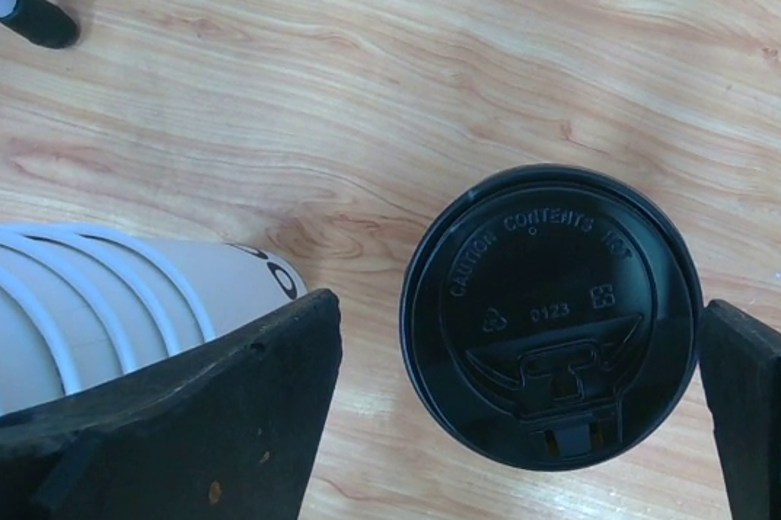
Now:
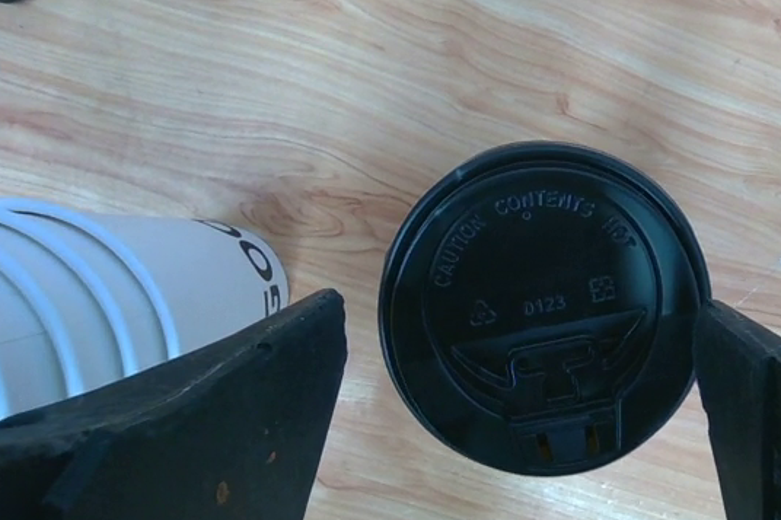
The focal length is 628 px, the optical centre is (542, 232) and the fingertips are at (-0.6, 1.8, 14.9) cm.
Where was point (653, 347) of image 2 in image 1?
[649, 349]
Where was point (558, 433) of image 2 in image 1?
[564, 429]
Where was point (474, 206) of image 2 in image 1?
[485, 223]
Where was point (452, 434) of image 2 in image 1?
[468, 433]
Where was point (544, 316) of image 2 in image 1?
[550, 322]
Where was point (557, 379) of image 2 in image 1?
[563, 380]
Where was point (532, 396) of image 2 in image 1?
[541, 396]
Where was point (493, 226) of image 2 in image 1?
[503, 241]
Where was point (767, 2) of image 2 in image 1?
[755, 32]
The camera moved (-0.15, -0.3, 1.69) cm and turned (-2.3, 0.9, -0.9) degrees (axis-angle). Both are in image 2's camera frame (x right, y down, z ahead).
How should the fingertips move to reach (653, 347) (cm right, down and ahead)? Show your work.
Same point in image 1: (649, 349)
Lens distortion: small
With the camera's turn undone = (649, 349) rotated by (2.3, -0.9, 0.9) degrees = (637, 324)
Disparity in y = 324 - 347 = -23 px
Pixels from centre = 324 - 232 = 92 px
Depth = (focal length * move down - pixels from centre * move ahead) / disparity = (628 * (-0.3) - 92 * 1.69) / (-23) = (-188.4 - 155.48) / (-23) = -343.88 / (-23) = 15.0 cm
Right of the camera = (x - centre x) * depth / focal length = (653 - 542) * 15.0 / 628 = 2.7 cm
Down from the camera = (y - centre y) * depth / focal length = (347 - 232) * 15.0 / 628 = 2.7 cm
From the fingertips = (right, down, depth) - fingertips = (2.7, 2.7, 15.0) - (-0.6, 1.8, 14.9) = (3.3, 0.9, 0.1) cm
If I closed now, would that point be between the fingertips? maybe
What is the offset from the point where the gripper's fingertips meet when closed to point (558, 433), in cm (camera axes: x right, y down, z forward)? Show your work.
Same point in image 1: (564, 429)
Lens distortion: small
With the camera's turn undone = (564, 429) rotated by (2.3, -0.9, 0.9) degrees = (551, 402)
Disparity in y = 402 - 433 = -31 px
Pixels from centre = 402 - 232 = 170 px
Depth = (focal length * move down - pixels from centre * move ahead) / disparity = (628 * (-0.3) - 170 * 1.69) / (-31) = (-188.4 - 287.3) / (-31) = -475.7 / (-31) = 15.3 cm
Right of the camera = (x - centre x) * depth / focal length = (558 - 542) * 15.3 / 628 = 0.4 cm
Down from the camera = (y - centre y) * depth / focal length = (433 - 232) * 15.3 / 628 = 4.9 cm
From the fingertips = (right, down, depth) - fingertips = (0.4, 4.9, 15.3) - (-0.6, 1.8, 14.9) = (1.0, 3.1, 0.4) cm
If I closed now, would that point be between the fingertips? no
